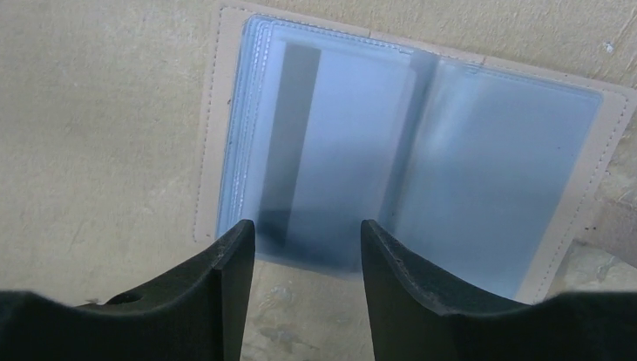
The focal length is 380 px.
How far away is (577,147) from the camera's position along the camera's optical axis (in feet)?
0.466

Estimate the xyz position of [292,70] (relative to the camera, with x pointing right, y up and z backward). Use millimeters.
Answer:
(-10, 41, -143)

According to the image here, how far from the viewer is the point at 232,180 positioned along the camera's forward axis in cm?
16.0

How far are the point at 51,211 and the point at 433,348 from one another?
0.184 m

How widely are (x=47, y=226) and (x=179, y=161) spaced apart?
0.253 ft

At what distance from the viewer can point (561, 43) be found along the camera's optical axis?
142 mm

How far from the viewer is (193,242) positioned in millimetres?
174

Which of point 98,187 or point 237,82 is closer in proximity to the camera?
point 237,82

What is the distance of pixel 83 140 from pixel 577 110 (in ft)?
0.651

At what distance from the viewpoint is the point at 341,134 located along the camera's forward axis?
0.488 ft

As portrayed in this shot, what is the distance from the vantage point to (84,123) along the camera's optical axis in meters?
0.161

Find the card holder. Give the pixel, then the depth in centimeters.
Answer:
[502, 166], 14.9 centimeters

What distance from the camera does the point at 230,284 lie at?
0.330 ft

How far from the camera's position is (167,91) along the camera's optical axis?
0.155 meters

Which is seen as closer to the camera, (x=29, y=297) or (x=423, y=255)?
(x=29, y=297)

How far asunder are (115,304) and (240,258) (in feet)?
0.158

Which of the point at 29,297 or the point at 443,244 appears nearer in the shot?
the point at 29,297

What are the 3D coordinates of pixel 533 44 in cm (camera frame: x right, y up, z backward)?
(8.0, 5.0, -14.3)
